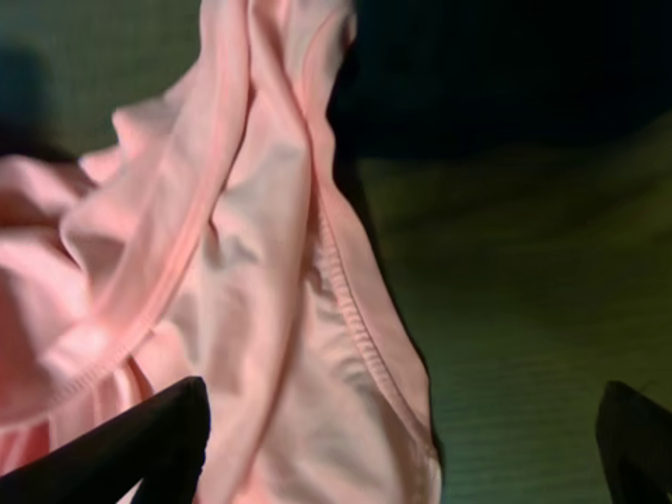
Suppose someone pokes the pink cloth at (x=165, y=263) so it slides left in the picture; does it go away from the centre or toward the centre of the frame?
away from the centre
Would pulling the pink cloth at (x=165, y=263) to the left bring it closer to the centre of the photo?
no
For someone looking through this camera's viewfinder, is the black garment at (x=471, y=74) on their left or right?
right
